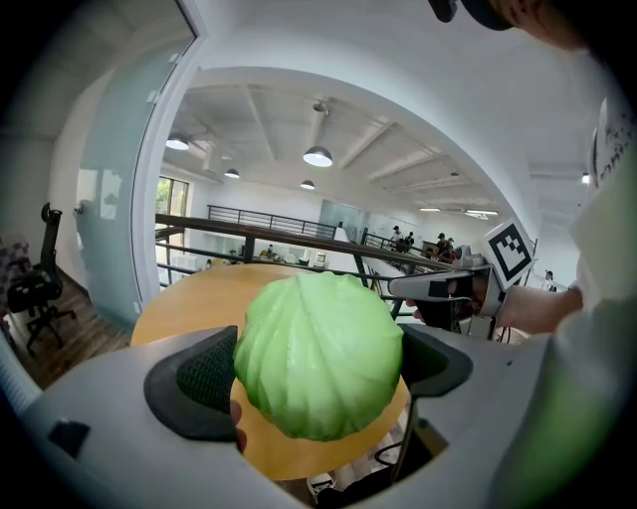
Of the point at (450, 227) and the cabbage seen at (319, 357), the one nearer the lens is the cabbage seen at (319, 357).
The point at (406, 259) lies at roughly 1.14 metres from the camera.
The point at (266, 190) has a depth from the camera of 6.09 metres.
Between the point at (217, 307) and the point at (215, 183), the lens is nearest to the point at (217, 307).
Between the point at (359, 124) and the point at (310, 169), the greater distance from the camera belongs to the point at (310, 169).
